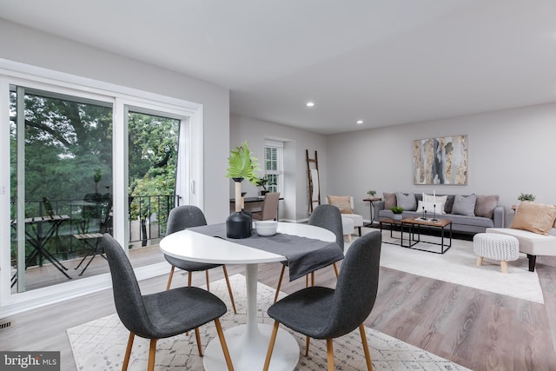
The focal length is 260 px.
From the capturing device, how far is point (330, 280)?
9.66ft

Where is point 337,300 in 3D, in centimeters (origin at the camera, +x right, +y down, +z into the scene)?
(25, 48, 108)

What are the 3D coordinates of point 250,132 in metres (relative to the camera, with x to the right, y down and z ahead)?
(-0.61, -1.19, 5.80)

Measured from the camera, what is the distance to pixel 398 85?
3789 millimetres

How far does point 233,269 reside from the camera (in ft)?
10.8

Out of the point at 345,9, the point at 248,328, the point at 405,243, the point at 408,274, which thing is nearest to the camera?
the point at 248,328

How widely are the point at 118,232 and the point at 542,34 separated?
15.3ft

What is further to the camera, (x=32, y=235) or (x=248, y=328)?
(x=32, y=235)

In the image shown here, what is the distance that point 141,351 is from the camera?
1721 millimetres

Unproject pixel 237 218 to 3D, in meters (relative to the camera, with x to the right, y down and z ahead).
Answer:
(-0.26, 0.21, 1.66)

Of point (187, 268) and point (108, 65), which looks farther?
point (108, 65)

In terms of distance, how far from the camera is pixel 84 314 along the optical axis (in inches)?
87.7

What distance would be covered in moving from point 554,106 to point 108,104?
7044 millimetres

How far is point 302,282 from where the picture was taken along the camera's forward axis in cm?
283

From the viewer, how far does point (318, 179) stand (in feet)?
24.7

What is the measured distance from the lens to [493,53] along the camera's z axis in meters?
2.81

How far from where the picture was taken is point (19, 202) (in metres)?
2.35

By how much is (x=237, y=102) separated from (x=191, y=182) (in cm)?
188

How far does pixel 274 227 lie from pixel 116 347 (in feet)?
4.45

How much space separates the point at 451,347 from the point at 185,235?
6.41 ft

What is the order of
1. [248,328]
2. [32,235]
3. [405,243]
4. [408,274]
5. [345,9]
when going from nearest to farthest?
[248,328] < [345,9] < [32,235] < [408,274] < [405,243]

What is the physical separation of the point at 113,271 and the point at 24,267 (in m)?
2.11

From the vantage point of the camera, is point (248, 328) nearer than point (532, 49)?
Yes
